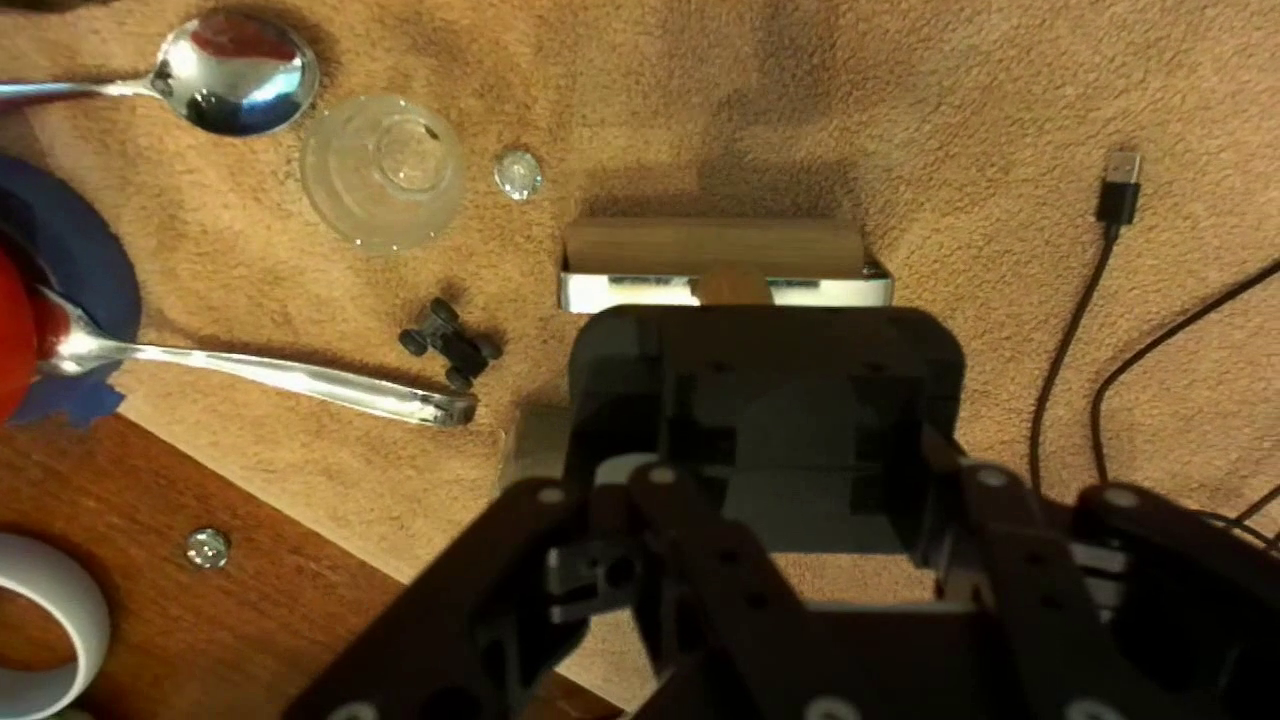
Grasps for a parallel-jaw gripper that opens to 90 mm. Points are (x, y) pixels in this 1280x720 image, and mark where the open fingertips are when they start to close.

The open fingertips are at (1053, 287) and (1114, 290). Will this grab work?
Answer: Yes

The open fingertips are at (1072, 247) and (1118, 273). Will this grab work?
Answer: Yes

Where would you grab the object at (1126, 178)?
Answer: [[1071, 253], [1126, 257]]

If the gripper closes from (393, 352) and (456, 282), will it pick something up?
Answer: Yes

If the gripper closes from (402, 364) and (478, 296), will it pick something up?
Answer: Yes

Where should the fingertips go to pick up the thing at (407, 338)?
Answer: [[396, 360], [484, 303]]

